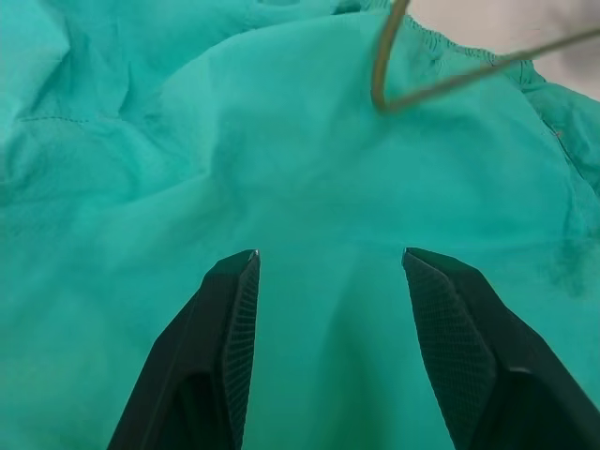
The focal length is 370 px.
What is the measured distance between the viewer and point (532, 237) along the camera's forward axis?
7.00 inches

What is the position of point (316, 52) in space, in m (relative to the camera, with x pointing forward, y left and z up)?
(0.164, -0.006, 0.077)

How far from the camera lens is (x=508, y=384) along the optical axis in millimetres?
60

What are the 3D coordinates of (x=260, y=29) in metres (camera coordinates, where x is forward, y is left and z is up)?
(0.160, 0.018, 0.086)

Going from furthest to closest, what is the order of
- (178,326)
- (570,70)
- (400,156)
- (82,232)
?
(570,70), (400,156), (82,232), (178,326)

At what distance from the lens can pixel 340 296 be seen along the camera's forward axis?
0.468 ft

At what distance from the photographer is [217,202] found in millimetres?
142

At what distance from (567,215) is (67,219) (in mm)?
216

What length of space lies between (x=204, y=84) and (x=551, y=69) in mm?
230

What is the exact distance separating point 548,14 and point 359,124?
24.1cm

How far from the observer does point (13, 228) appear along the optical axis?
0.115 meters

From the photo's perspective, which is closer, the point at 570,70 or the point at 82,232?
the point at 82,232

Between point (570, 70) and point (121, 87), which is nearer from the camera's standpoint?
point (121, 87)

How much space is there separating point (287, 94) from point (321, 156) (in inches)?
1.18

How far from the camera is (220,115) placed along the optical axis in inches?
5.85

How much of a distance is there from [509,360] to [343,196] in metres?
0.112

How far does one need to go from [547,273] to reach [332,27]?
0.488 ft

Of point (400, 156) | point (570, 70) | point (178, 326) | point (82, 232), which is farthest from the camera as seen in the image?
point (570, 70)

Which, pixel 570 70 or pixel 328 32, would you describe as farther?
pixel 570 70

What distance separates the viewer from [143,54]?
0.159 m

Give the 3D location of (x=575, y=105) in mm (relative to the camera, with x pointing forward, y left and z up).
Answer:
(188, -140, 62)

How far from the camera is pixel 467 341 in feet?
0.226

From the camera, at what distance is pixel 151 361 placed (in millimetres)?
64
